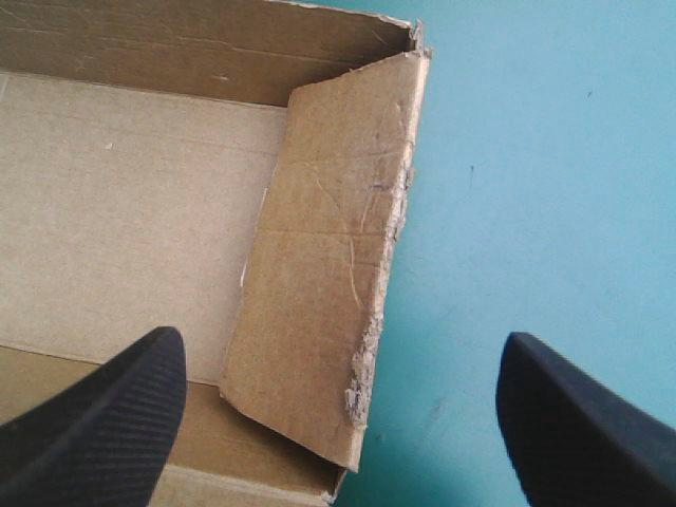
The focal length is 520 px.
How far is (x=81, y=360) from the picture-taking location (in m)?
0.306

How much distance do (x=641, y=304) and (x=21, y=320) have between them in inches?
14.23

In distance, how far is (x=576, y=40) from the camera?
330mm

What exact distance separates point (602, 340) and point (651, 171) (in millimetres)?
105

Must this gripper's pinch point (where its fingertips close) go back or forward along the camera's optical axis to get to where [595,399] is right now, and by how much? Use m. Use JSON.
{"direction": "back", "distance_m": 0.033}

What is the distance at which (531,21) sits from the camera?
13.13 inches

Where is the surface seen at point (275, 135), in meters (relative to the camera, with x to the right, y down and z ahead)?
(-0.038, -0.057, 0.320)

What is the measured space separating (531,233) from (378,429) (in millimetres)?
146

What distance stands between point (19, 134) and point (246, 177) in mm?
146

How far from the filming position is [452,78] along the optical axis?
33.2cm

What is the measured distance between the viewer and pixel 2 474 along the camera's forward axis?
0.211 ft

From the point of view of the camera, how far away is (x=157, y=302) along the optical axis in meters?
0.309

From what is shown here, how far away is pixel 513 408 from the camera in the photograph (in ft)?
0.368

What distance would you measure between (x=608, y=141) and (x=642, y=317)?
0.106m

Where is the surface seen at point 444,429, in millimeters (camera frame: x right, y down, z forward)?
(61, 114, 299)

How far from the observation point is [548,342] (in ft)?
0.993

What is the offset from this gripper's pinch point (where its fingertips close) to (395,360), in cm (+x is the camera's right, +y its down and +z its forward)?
(3.3, 4.5, 18.4)

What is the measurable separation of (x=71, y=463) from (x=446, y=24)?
1.074 ft

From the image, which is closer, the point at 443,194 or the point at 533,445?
the point at 533,445

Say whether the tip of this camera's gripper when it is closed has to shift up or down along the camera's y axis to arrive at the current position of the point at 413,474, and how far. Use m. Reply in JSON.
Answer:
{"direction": "down", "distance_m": 0.106}

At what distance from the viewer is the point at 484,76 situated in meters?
0.331

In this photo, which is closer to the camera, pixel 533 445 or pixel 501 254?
pixel 533 445

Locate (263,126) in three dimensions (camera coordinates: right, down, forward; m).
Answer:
(-0.045, -0.063, 0.322)

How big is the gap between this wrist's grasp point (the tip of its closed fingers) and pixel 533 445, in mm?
43

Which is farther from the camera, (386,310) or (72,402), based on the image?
(386,310)
